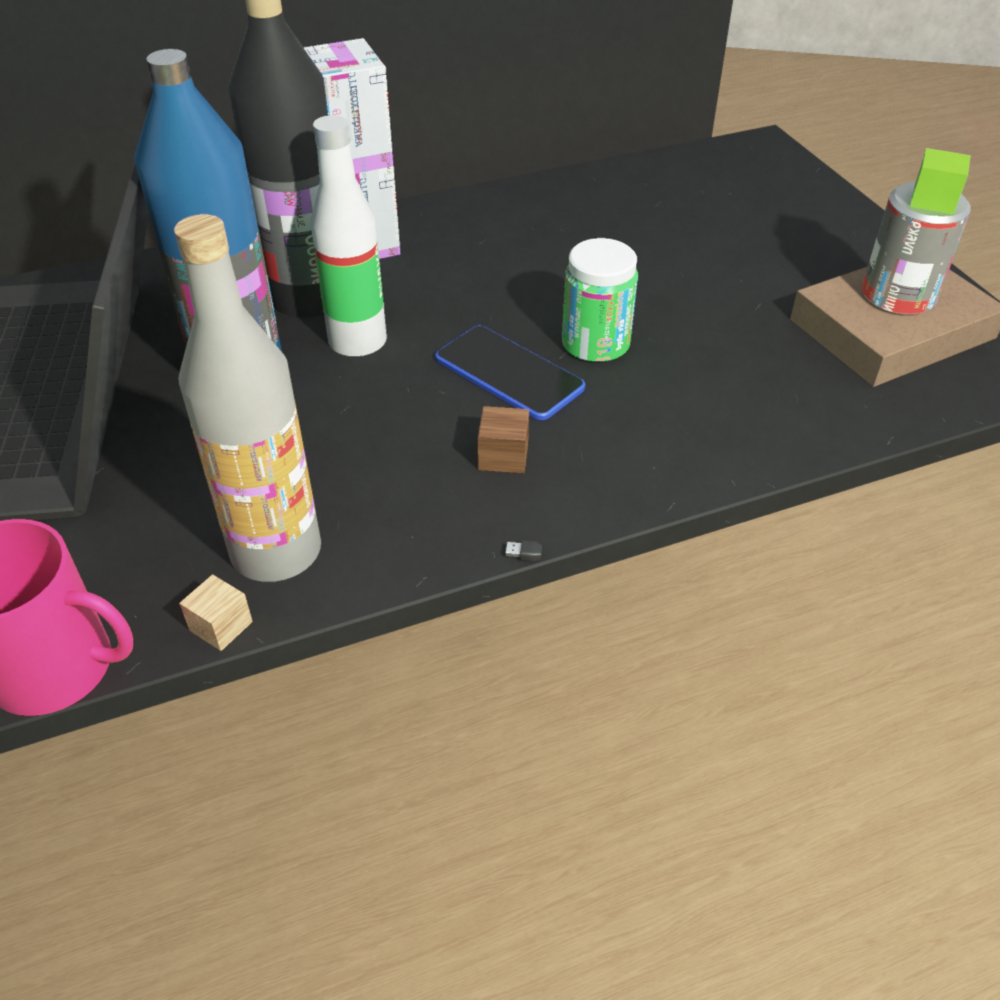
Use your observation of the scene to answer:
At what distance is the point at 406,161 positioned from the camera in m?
1.401

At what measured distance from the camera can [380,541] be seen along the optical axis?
85.6cm

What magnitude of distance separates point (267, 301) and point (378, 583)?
0.303 m

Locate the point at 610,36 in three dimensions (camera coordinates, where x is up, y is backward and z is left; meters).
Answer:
(0.633, -1.389, -0.151)

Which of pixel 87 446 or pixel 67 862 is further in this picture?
pixel 67 862

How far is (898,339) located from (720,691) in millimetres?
912

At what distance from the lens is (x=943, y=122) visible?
3253 millimetres

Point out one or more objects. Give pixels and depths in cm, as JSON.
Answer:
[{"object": "jar", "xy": [599, 300], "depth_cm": 96.4}, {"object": "box", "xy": [891, 335], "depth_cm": 99.4}]

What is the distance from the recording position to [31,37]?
1.129 m

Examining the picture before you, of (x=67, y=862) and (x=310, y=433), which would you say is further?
(x=67, y=862)

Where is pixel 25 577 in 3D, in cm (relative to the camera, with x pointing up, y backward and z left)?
(-5.8, -76.0, 35.4)

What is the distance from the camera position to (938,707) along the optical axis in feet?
5.702

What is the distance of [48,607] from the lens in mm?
682

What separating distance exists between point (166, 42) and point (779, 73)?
9.341ft

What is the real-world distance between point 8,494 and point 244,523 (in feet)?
0.825

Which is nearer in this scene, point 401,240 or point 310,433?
point 310,433

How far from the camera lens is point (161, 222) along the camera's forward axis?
0.853 m

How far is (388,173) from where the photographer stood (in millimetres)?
1087
